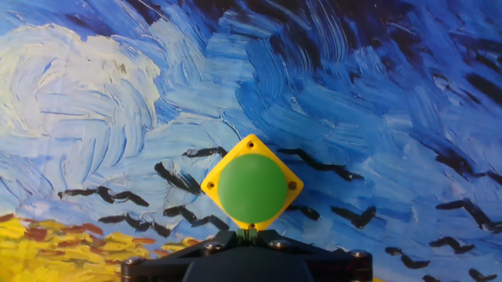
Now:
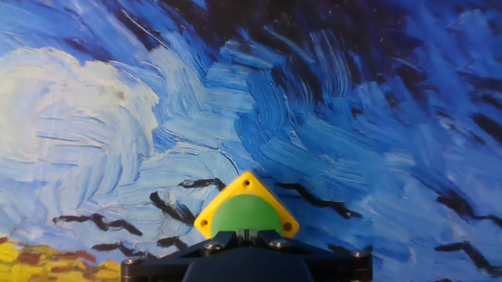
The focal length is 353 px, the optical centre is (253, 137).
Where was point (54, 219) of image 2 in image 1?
[60, 194]
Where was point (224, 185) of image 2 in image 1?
[227, 151]
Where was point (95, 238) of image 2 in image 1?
[101, 211]
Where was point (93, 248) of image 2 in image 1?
[100, 221]
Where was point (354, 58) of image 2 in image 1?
[350, 24]
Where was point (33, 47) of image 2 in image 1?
[36, 24]
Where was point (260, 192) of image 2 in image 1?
[265, 152]
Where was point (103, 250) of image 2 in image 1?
[110, 222]
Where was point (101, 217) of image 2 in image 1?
[107, 189]
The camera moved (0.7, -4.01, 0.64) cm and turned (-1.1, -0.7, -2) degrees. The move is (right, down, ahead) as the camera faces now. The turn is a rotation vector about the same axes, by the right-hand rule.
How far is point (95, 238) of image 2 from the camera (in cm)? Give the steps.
In image 1: (101, 211)
Lens distortion: small
Corrected for the turn = (101, 211) rotated by (1.1, 0.7, 2) degrees = (104, 198)
Parallax in y = 198 − 238 = -40 px
Pixels from centre = 198 − 137 = 61 px
Depth = (focal length × move down − pixels from centre × move ahead) / parallax = (353 × (-4.01) − 61 × 0.64) / (-40) = (-1415.53 − 39.04) / (-40) = -1454.57 / (-40) = 36.4 cm
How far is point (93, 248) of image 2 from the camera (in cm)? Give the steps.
In image 1: (100, 221)
Lens distortion: small
Corrected for the turn = (100, 221) rotated by (1.1, 0.7, 2) degrees = (103, 208)
Parallax in y = 208 − 248 = -40 px
Pixels from centre = 208 − 137 = 71 px
Depth = (focal length × move down − pixels from centre × move ahead) / parallax = (353 × (-4.01) − 71 × 0.64) / (-40) = (-1415.53 − 45.44) / (-40) = -1460.97 / (-40) = 36.5 cm
